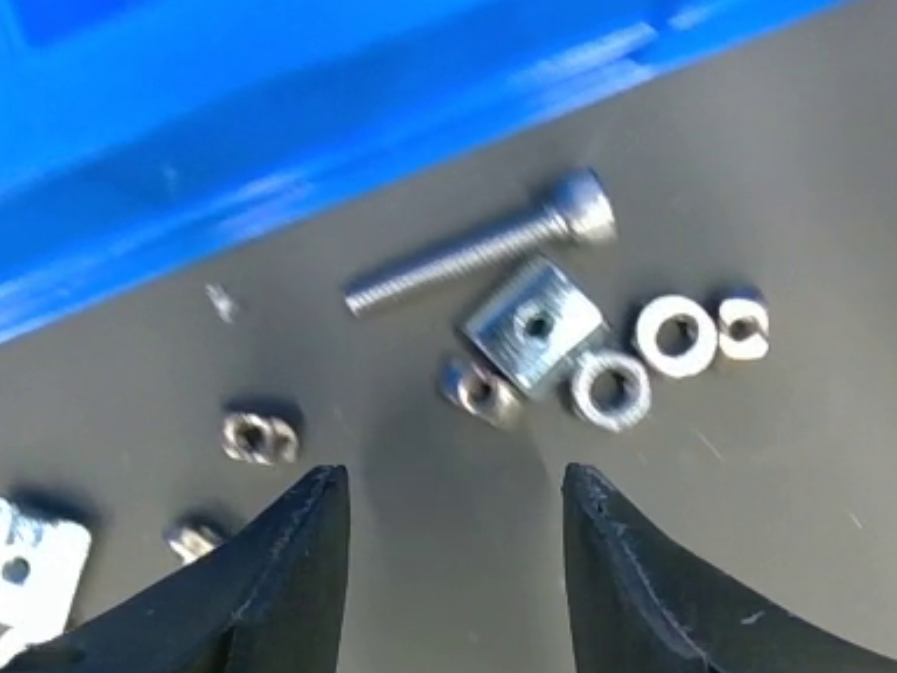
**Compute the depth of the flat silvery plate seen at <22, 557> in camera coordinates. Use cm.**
The flat silvery plate seen at <22, 557> sits about 16.2 centimetres away.

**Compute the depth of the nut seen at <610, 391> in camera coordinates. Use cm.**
The nut seen at <610, 391> sits about 16.5 centimetres away.

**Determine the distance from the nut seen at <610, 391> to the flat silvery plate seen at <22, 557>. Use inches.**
Roughly 4.3 inches in a straight line.

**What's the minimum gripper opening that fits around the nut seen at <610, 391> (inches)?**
Somewhere near 0.6 inches.

